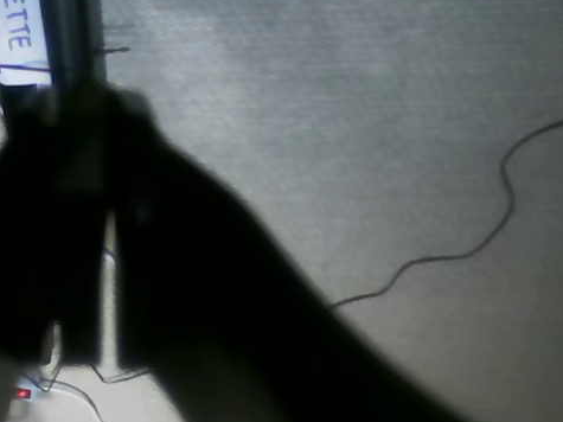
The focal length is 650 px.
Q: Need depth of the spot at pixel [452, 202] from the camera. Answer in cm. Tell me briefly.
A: The depth is 66.4 cm.
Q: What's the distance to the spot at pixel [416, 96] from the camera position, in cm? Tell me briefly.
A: Maybe 58.9 cm.
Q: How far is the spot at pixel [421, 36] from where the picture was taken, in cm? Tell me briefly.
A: It's about 55.7 cm away.
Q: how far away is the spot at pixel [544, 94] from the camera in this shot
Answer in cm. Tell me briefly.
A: About 61.1 cm from the camera.
